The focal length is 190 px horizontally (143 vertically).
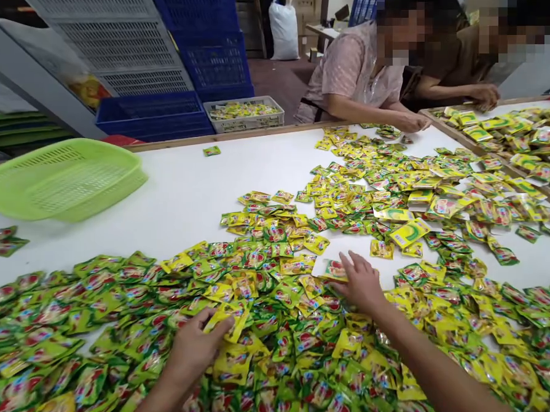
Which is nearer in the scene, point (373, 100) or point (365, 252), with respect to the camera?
point (365, 252)

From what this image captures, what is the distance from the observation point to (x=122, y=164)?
711mm

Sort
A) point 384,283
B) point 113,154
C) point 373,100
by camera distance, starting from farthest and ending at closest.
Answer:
point 373,100 > point 113,154 > point 384,283

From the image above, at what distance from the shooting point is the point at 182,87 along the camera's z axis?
5.122ft

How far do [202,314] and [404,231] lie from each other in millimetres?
500

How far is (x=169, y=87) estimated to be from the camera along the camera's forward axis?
1557mm

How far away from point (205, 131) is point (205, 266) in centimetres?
152.1

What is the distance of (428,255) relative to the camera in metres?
0.459

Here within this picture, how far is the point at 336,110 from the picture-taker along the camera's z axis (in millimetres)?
683

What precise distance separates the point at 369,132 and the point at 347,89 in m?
0.253

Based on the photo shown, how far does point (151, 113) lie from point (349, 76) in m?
1.640

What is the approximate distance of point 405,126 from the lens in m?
0.633

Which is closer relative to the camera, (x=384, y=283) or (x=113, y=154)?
(x=384, y=283)

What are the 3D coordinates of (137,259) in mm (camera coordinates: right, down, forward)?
(-331, 179, 535)

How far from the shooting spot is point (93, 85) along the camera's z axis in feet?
4.879

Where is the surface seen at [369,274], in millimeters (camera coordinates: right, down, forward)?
(201, 192, 379)

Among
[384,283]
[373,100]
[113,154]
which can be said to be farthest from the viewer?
[373,100]

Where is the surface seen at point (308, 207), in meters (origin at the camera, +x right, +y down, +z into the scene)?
(0.111, 0.006, 0.589)

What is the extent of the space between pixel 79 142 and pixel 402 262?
1143 millimetres

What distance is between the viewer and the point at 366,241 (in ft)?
1.632

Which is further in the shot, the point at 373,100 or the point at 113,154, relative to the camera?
the point at 373,100

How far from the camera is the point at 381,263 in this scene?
45.9 cm

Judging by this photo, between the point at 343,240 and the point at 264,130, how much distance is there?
2.129ft
